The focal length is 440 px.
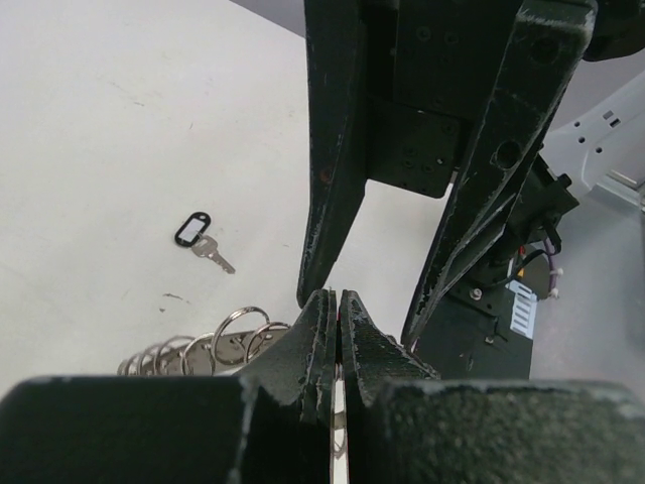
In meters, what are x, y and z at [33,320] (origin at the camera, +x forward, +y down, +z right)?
(0.362, 0.063, -0.233)

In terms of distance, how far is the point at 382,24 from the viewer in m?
0.152

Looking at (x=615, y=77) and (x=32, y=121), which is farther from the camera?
(x=615, y=77)

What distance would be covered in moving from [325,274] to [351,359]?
0.282ft

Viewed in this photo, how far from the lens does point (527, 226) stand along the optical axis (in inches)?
17.29

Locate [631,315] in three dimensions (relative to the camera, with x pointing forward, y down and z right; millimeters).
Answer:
(541, 95, 400)

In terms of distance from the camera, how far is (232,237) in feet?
1.492

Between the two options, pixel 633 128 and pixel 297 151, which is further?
pixel 297 151

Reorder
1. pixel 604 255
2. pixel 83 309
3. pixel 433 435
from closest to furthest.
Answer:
pixel 433 435, pixel 83 309, pixel 604 255

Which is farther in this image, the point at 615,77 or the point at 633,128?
the point at 615,77

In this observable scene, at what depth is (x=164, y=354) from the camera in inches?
14.34

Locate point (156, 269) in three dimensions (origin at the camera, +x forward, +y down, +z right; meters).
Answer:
(0.414, 0.026, -0.154)

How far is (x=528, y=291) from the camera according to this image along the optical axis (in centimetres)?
52.4

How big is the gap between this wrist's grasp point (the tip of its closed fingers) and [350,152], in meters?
0.055

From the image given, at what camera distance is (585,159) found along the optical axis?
40.6cm

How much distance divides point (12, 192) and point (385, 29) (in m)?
0.418

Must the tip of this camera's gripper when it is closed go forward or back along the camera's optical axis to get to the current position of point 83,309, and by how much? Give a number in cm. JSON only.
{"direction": "forward", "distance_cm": 22.7}

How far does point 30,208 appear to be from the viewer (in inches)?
16.55

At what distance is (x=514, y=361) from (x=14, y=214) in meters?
0.517

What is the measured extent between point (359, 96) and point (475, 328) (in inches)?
14.90

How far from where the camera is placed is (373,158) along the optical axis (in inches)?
7.54

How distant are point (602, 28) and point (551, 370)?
0.370 metres

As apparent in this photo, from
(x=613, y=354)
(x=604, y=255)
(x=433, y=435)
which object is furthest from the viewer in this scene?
(x=604, y=255)

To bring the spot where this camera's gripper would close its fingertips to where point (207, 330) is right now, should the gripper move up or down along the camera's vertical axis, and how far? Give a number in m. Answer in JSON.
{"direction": "down", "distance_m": 0.058}

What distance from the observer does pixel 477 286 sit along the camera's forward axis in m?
0.499

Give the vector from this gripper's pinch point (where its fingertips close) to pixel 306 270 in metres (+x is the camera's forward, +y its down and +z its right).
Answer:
(0.016, -0.009, -0.012)

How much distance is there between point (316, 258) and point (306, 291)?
0.57 inches
